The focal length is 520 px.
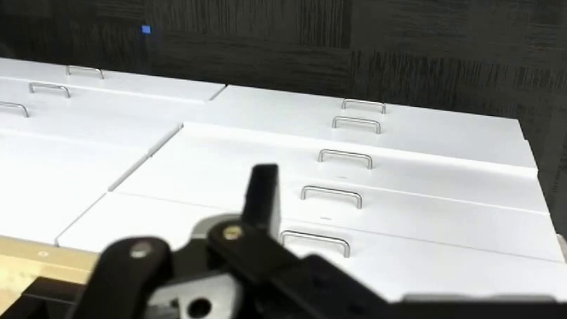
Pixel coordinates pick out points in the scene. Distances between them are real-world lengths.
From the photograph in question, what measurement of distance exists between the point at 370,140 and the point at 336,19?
1.393 feet

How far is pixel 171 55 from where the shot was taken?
1.590 m

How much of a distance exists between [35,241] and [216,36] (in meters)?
0.865

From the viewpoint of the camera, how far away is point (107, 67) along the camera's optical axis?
1.671 m

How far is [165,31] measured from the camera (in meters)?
1.558

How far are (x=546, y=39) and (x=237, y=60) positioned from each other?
2.821 feet

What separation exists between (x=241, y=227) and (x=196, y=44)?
4.905ft

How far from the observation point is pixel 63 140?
45.24 inches

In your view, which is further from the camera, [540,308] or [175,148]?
[175,148]

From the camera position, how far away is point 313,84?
151.3 centimetres

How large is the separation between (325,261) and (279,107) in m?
1.257

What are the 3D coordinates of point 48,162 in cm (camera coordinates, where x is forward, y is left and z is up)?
(105.4, 45.9, -0.5)

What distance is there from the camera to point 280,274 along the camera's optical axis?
0.096 metres

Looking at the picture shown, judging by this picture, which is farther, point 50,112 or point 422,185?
point 50,112

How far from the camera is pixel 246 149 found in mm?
1120

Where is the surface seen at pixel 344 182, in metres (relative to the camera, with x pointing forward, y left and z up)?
(1.001, -0.120, -0.044)

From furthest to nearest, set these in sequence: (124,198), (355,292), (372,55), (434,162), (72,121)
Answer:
1. (372,55)
2. (72,121)
3. (434,162)
4. (124,198)
5. (355,292)

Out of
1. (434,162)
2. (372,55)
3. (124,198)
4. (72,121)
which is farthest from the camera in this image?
(372,55)

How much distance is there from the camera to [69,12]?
5.304 ft

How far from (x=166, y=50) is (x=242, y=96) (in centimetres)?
33.3

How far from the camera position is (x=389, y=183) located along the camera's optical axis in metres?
0.998

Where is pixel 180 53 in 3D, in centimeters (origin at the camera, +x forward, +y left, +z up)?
(157.6, 31.1, 32.4)

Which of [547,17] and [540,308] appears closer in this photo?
[540,308]
